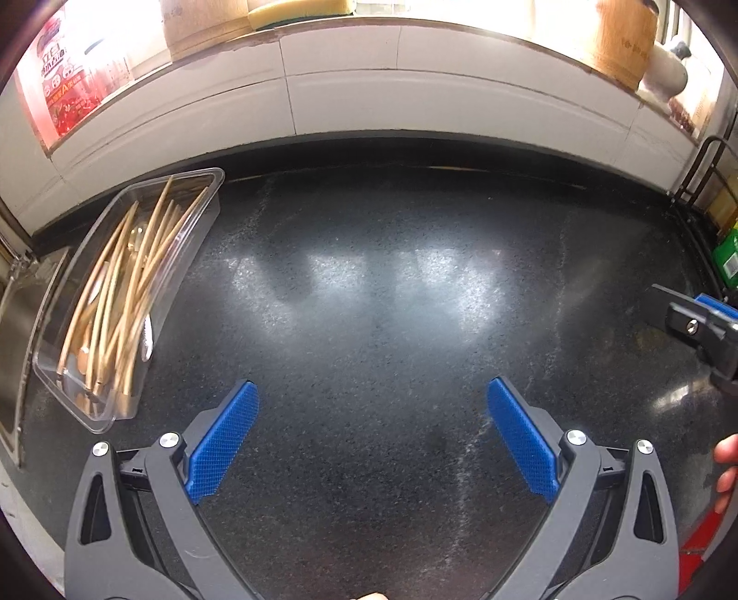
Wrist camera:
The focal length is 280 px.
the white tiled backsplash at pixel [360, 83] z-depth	22.8 centimeters.
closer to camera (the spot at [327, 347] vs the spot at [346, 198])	The spot at [327, 347].
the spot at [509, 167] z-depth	29.2 centimeters.
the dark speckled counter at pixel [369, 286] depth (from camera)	21.7 centimeters.
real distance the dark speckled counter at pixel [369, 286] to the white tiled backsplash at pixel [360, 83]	21.1 centimeters.
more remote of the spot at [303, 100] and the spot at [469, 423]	The spot at [303, 100].
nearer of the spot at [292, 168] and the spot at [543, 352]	The spot at [543, 352].
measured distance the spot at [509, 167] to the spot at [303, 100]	25.3 centimeters.
